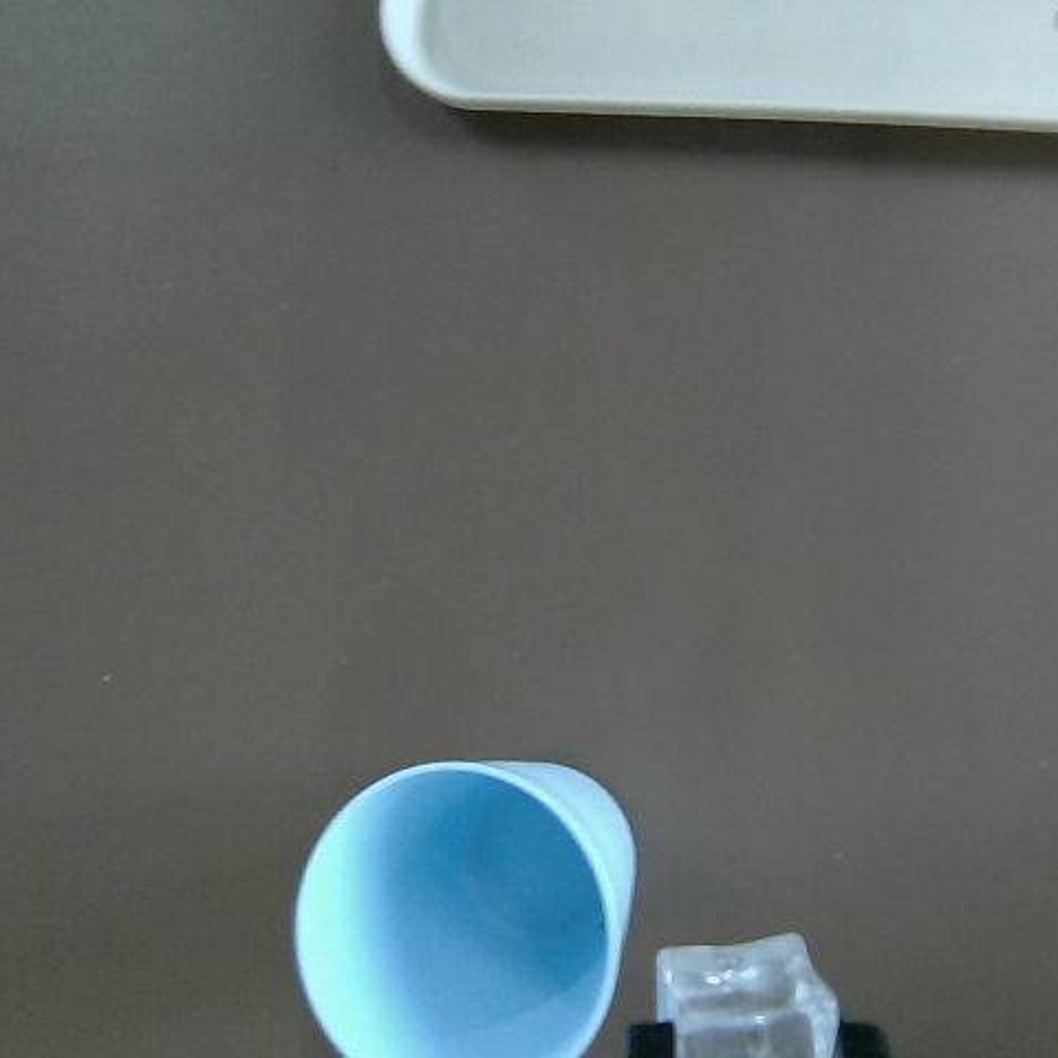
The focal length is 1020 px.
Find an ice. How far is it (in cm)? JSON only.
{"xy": [743, 1001], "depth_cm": 16.7}
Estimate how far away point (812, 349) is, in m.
0.32
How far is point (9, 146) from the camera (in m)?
0.37
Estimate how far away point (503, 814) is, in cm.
31.1
